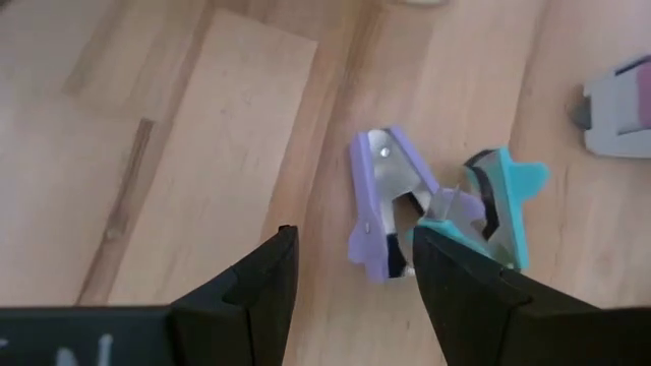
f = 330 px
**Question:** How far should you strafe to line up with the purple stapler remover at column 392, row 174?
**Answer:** Should be 0.013 m right.

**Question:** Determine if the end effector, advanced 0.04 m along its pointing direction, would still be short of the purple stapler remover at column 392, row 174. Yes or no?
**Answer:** no

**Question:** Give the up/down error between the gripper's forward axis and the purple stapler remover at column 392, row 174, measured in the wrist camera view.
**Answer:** Roughly 0.018 m up.

